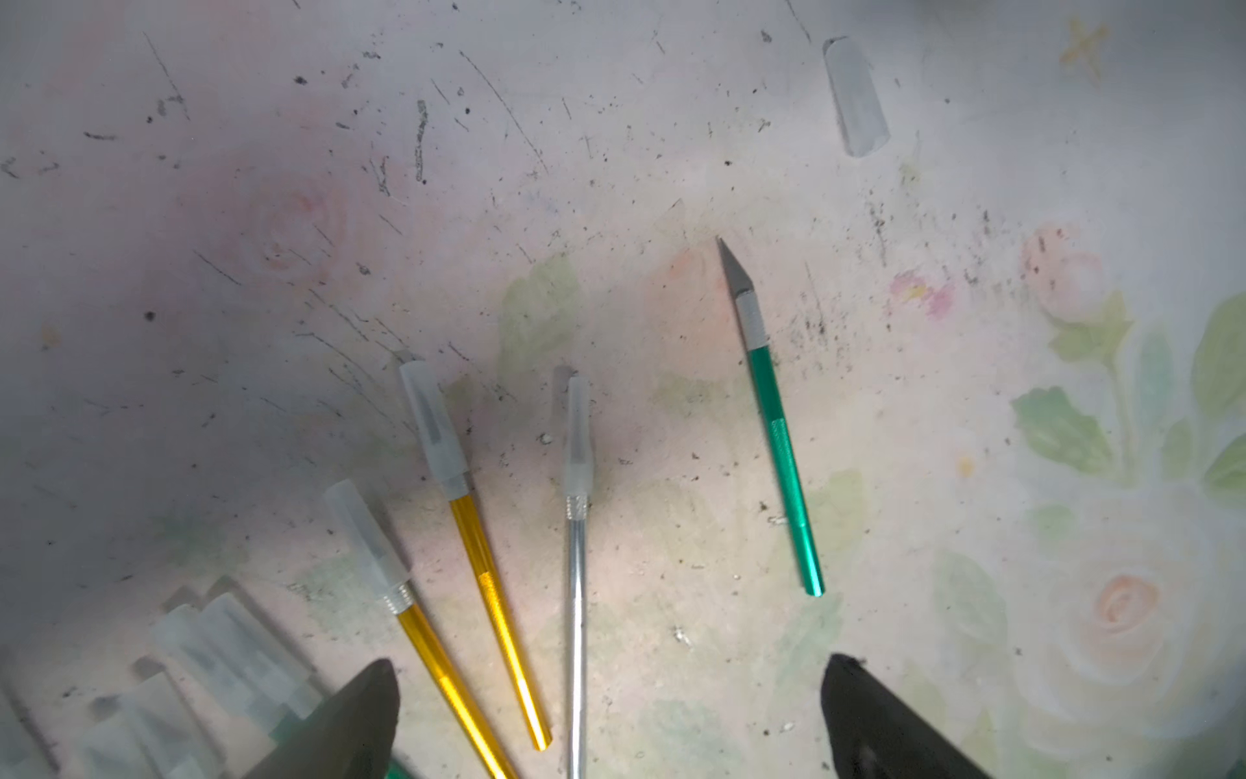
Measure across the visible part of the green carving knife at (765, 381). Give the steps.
Physical size ≈ 12.6 cm
Endpoints: (734, 256), (818, 596)
Apparent size = √((818 - 734)² + (596 - 256)²) = 350 px
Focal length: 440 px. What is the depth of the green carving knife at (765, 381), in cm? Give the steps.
Depth = focal length × physical size / apparent size = 440 × 12.6 / 350 = 15.8 cm
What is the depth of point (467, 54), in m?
0.16
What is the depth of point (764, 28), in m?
0.17
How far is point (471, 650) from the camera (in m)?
0.16
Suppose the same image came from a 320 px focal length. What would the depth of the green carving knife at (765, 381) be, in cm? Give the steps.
Depth = focal length × physical size / apparent size = 320 × 12.6 / 350 = 11.5 cm
